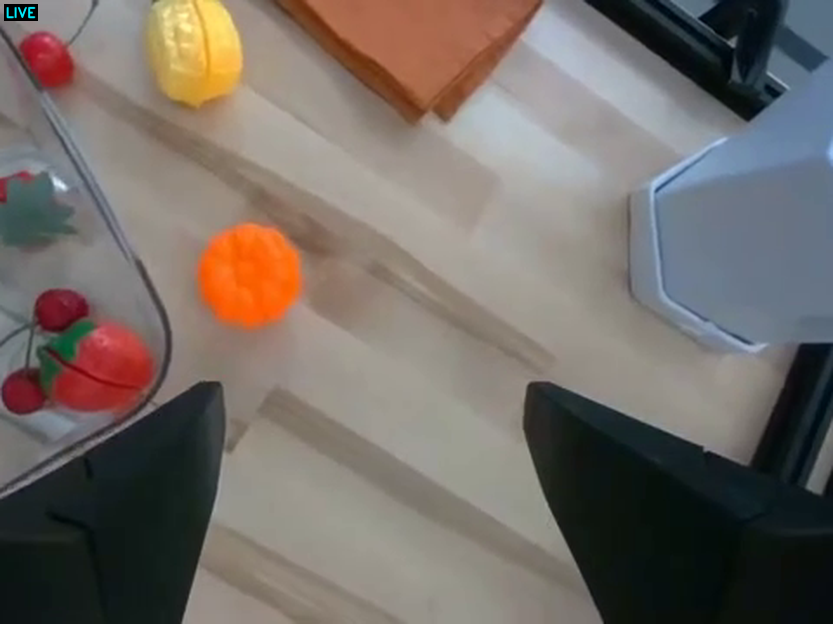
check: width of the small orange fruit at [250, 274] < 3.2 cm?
Nope.
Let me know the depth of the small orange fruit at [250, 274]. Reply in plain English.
Depth: 27.5 cm.
